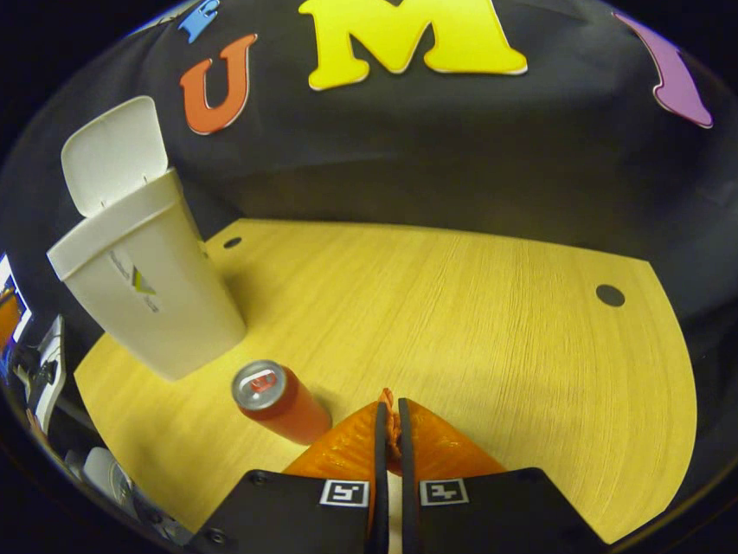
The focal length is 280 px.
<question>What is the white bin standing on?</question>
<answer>The light wood table</answer>
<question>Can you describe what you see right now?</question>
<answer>My orange-tipped gripper is over a light wood table holding a red drink can and a white bin with its lid open, with colourful letters on a dark backdrop behind.</answer>
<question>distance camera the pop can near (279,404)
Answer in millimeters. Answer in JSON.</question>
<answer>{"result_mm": 182}</answer>
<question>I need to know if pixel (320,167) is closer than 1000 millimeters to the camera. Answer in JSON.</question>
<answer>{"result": true}</answer>
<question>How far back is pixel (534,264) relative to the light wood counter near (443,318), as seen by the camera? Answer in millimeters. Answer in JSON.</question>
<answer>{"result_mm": 64}</answer>
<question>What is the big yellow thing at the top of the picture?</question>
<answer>It's a yellow letter M on the dark backdrop.</answer>
